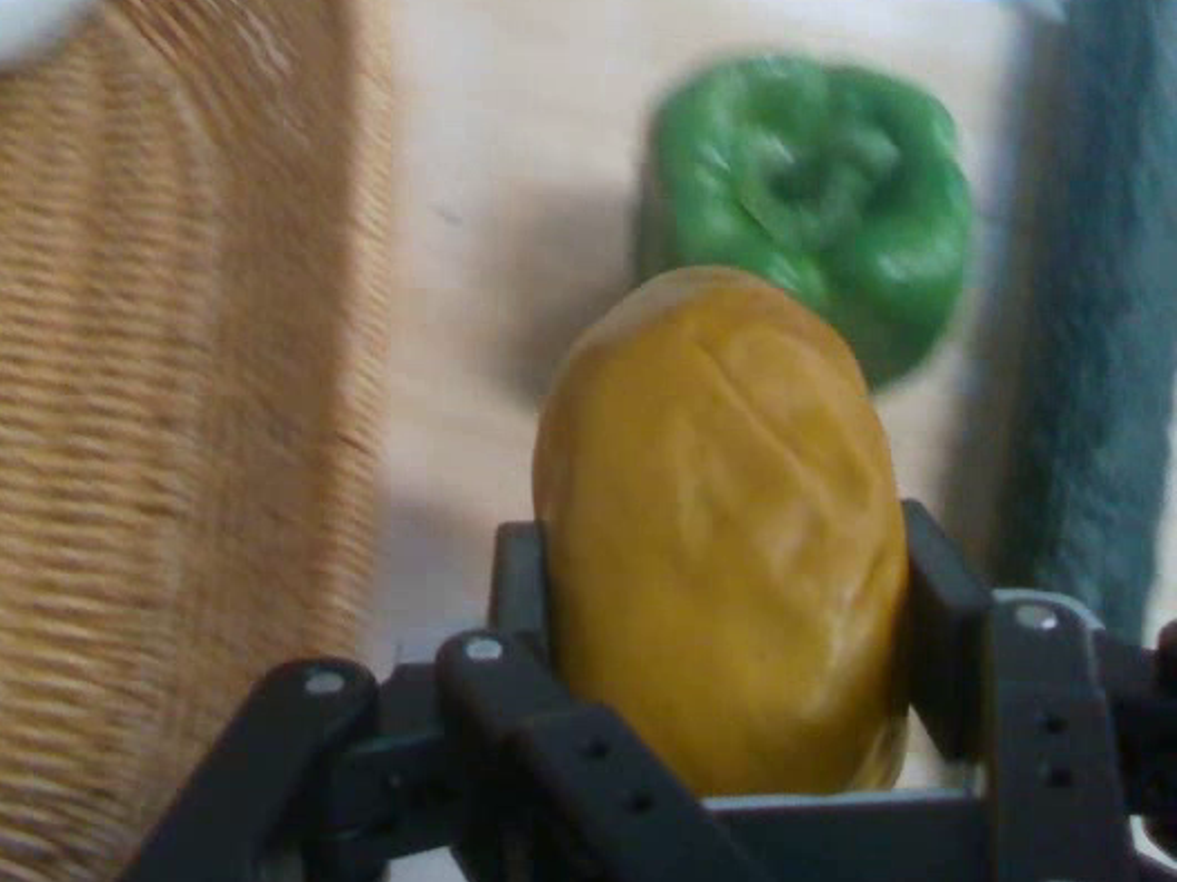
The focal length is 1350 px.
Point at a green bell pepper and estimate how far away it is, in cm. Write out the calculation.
Pixel: (820, 204)
Opposite edges: (651, 126), (971, 271)
Span in the image = sqrt((971 - 651)**2 + (271 - 126)**2) = 351 px
Real span ~ 7.8 cm
Depth = focal length * real span / span in the image = 1350 * 7.8 / 351 = 30.0 cm
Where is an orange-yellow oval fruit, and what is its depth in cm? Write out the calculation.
Pixel: (724, 519)
Opposite edges: (546, 534), (903, 527)
Span in the image = sqrt((903 - 546)**2 + (534 - 527)**2) = 357 px
Real span ~ 4.2 cm
Depth = focal length * real span / span in the image = 1350 * 4.2 / 357 = 15.9 cm
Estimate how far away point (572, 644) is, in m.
0.16
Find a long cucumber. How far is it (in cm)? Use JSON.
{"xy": [1108, 271], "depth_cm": 35.9}
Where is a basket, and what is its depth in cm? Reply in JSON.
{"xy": [41, 452], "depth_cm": 33.1}
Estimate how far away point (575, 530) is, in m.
0.16
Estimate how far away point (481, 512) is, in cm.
34.8
